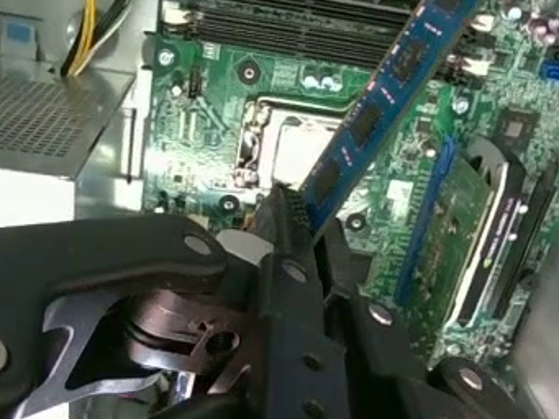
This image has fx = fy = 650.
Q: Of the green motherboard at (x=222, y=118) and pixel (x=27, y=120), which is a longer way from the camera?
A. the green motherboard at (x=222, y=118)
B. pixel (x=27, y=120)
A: A. the green motherboard at (x=222, y=118)
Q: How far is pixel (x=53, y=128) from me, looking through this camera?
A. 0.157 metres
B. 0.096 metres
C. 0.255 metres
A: C. 0.255 metres
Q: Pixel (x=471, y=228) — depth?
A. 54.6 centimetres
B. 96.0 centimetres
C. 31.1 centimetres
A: C. 31.1 centimetres
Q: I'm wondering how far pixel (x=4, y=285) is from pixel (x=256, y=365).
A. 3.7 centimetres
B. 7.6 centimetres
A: A. 3.7 centimetres
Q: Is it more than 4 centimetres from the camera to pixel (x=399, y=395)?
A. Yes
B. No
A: A. Yes
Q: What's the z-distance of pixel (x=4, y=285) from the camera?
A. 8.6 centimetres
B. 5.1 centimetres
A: A. 8.6 centimetres
